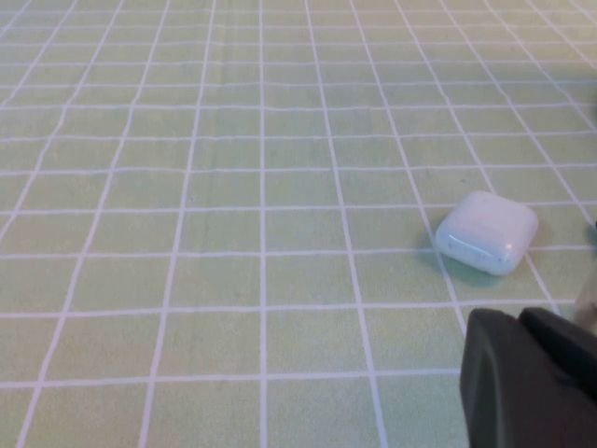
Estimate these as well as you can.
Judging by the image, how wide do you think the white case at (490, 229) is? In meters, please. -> Best guess: 0.042 meters.
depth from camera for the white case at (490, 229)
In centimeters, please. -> About 29.4 centimeters.
